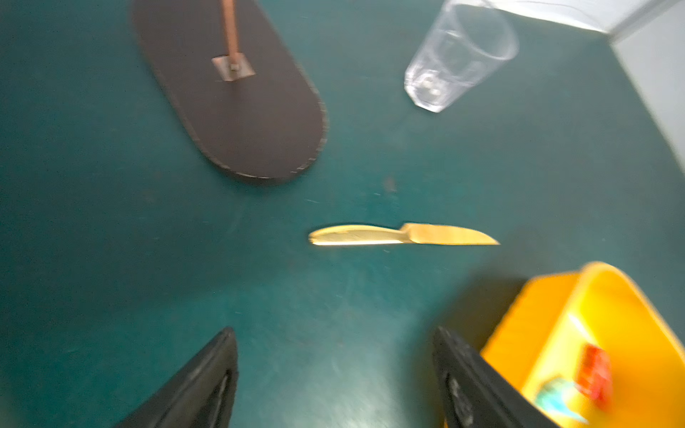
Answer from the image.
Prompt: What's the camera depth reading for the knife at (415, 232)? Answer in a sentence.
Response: From the lens, the knife at (415, 232) is about 249 mm away.

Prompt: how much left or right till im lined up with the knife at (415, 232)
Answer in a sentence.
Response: Laterally, the knife at (415, 232) lies away from the gripper tips by 79 mm to the right.

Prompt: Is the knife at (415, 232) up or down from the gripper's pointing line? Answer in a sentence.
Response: To aim directly at the knife at (415, 232), the end effector must shift, in its own frame, down.

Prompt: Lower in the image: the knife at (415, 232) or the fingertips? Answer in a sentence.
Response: In the image, the fingertips appear lower than the knife at (415, 232).

